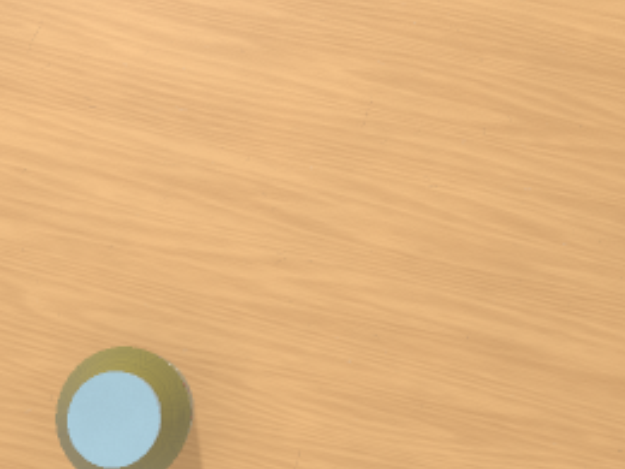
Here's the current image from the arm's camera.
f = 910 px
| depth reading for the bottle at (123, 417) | 29.9 cm. |
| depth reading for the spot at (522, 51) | 44.3 cm. |
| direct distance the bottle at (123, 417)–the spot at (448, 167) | 20.2 cm. |
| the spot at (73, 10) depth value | 42.3 cm. |
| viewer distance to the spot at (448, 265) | 42.3 cm. |
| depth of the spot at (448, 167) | 43.1 cm. |
